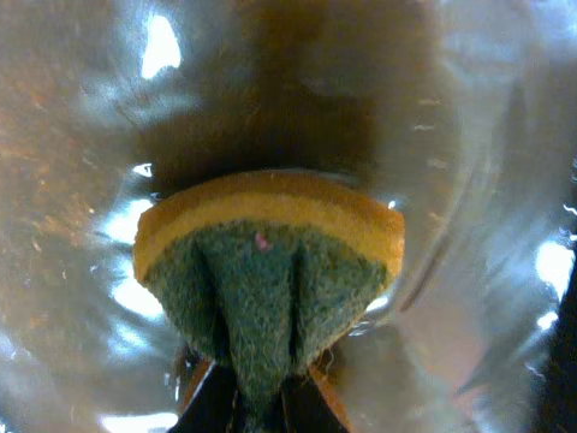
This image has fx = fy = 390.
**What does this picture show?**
It shows a gripper holding a folded green and yellow-orange sponge against a shiny surface with brown smears.

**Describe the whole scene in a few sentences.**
A dark gripper at the bottom edge is pinching a sponge with a green face and a yellow-orange side, which folds where it is held. Behind it is a shiny, wet-looking surface with brown smears and bright reflections. A dark area runs along the right edge.

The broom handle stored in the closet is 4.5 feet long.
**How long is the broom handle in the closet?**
The broom handle is 4.5 feet long.

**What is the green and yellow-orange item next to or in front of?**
A shiny surface with brown smears

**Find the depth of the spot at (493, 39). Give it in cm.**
8.6 centimeters

